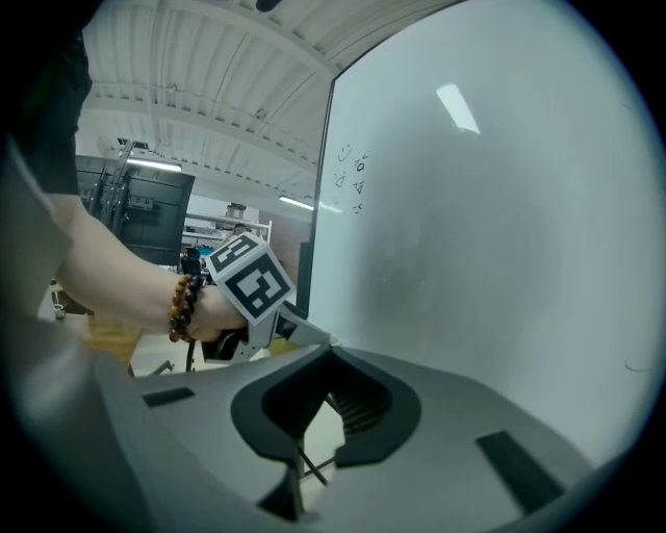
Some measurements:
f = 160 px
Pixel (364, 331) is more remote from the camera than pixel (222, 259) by 5.7 cm.
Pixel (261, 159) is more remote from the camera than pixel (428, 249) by 229.8 cm.
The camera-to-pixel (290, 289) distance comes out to 17.8 cm.
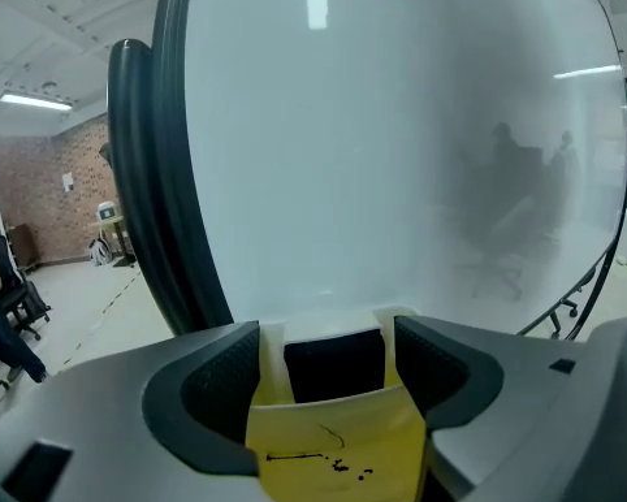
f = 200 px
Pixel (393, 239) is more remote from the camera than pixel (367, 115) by 3.0 cm.
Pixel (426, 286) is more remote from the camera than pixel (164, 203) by 2.9 cm.
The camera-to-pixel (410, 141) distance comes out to 8.6 cm.
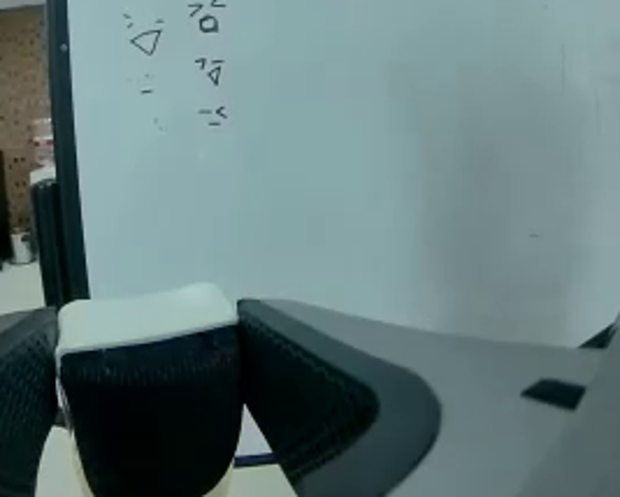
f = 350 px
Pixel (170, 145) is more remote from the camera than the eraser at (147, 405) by 16.0 cm.
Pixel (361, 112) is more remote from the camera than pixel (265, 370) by 20.5 cm.
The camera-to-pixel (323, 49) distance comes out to 27.3 cm.
